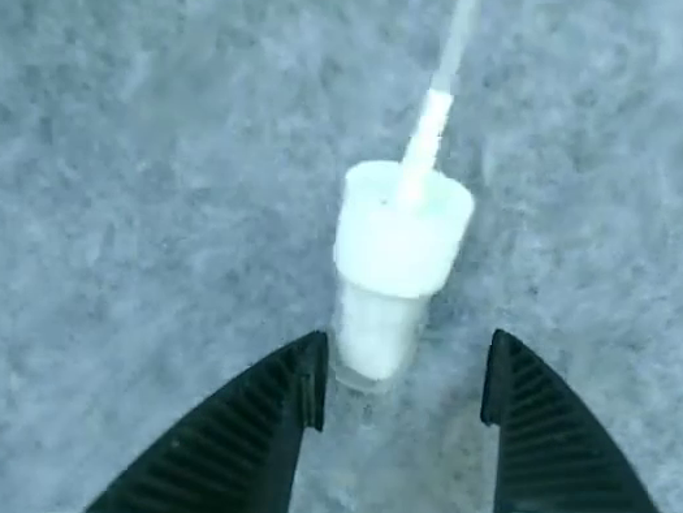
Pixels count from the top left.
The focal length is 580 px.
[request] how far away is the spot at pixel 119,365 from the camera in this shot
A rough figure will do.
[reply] Around 5 in.
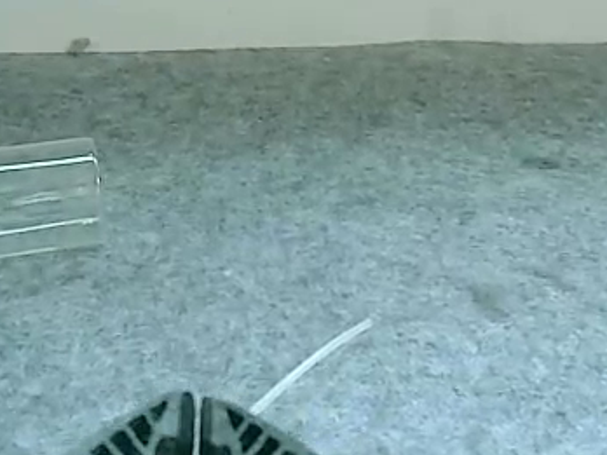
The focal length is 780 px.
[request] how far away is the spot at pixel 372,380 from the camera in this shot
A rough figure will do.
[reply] Around 10 in.
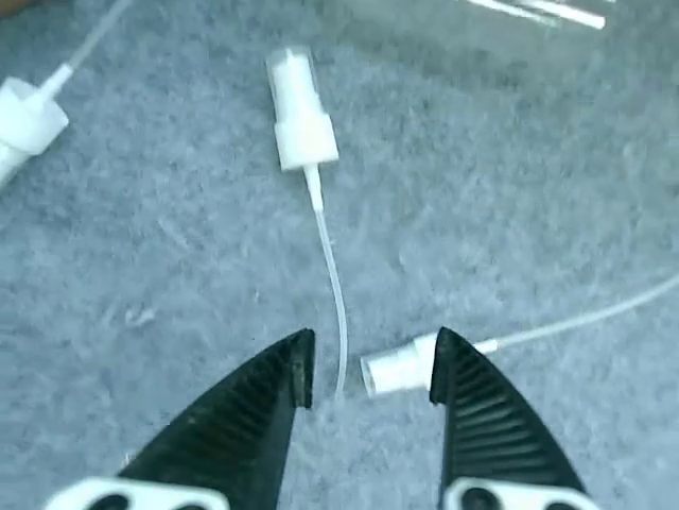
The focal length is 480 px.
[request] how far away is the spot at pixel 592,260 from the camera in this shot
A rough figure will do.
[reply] Around 8 in.
